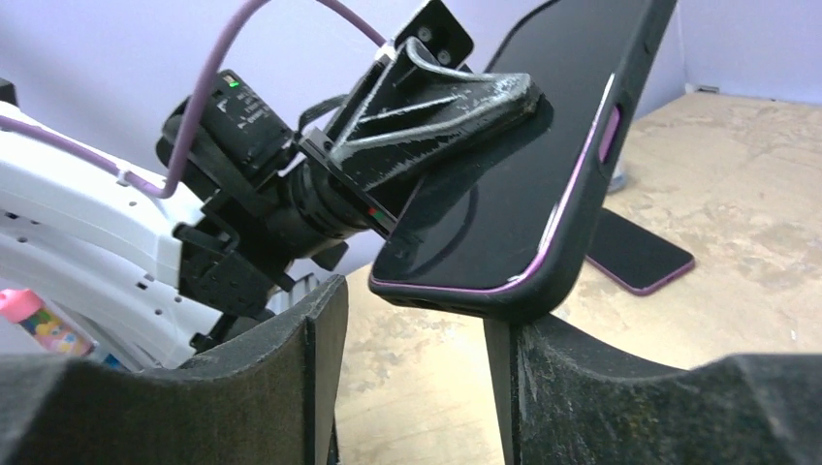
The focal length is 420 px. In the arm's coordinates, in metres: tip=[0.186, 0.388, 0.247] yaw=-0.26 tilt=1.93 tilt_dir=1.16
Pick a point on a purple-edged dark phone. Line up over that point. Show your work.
Purple-edged dark phone: at (481, 257)
Going straight down, the gripper lands at: (414, 282)
Offset right in the picture ≈ 0.028 m
Offset up in the picture ≈ -0.034 m (measured in the arm's xy plane; from this camera angle, the point appears above the landing spot)
Picture right, in the arm's axes = (cos(yaw), sin(yaw)) = (cos(-0.26), sin(-0.26)) = (0.966, -0.257)
Picture up, in the arm's axes = (-sin(yaw), cos(yaw)) = (0.257, 0.966)
Move = offset right × picture right + offset up × picture up = 0.028 × (0.966, -0.257) + (-0.034) × (0.257, 0.966) = (0.018, -0.040) m
Target = tip + move = (0.186, 0.388) + (0.018, -0.040) = (0.204, 0.348) m
Length of the move = √(0.018² + (-0.040)²) = 0.044 m
Lined up before the move (within 0.02 m)? 0.044 ≥ 0.02, so no
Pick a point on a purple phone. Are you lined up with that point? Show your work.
Purple phone: at (638, 259)
Going straight down, the gripper lands at: (414, 282)
Offset right in the picture ≈ 0.154 m
Offset up in the picture ≈ 0.243 m
Picture right, in the arm's axes = (cos(yaw), sin(yaw)) = (cos(-0.26), sin(-0.26)) = (0.966, -0.257)
Picture up, in the arm's axes = (-sin(yaw), cos(yaw)) = (0.257, 0.966)
Move = offset right × picture right + offset up × picture up = 0.154 × (0.966, -0.257) + 0.243 × (0.257, 0.966) = (0.211, 0.195) m
Target = tip + move = (0.186, 0.388) + (0.211, 0.195) = (0.397, 0.583) m
Length of the move = √(0.211² + 0.195²) = 0.287 m
Lined up (within 0.02 m)? 0.287 ≥ 0.02, so no
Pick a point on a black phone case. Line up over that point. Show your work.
Black phone case: at (523, 302)
Going straight down, the gripper lands at: (414, 282)
Offset right in the picture ≈ 0.033 m
Offset up in the picture ≈ -0.050 m
Picture right, in the arm's axes = (cos(yaw), sin(yaw)) = (cos(-0.26), sin(-0.26)) = (0.966, -0.257)
Picture up, in the arm's axes = (-sin(yaw), cos(yaw)) = (0.257, 0.966)
Move = offset right × picture right + offset up × picture up = 0.033 × (0.966, -0.257) + (-0.050) × (0.257, 0.966) = (0.019, -0.057) m
Target = tip + move = (0.186, 0.388) + (0.019, -0.057) = (0.205, 0.331) m
Length of the move = √(0.019² + (-0.057)²) = 0.060 m
Lined up before the move (within 0.02 m)? 0.060 ≥ 0.02, so no
